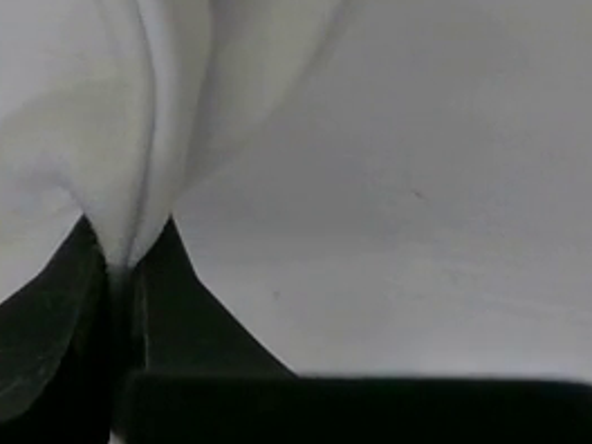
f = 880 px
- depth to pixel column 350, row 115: 37 centimeters.
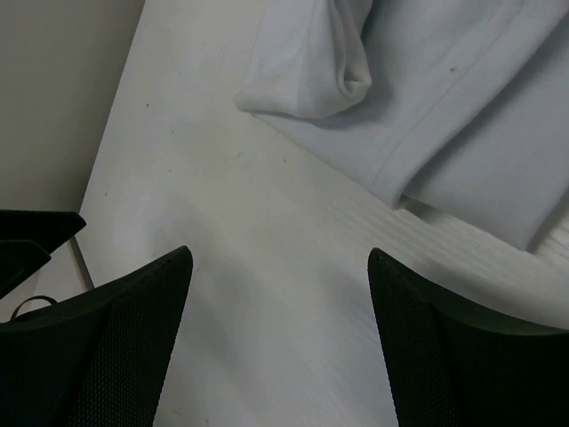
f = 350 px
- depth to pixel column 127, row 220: 40 centimeters.
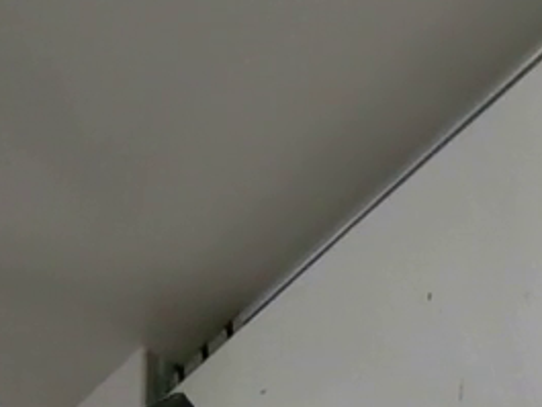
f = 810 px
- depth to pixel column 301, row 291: 54 centimeters.
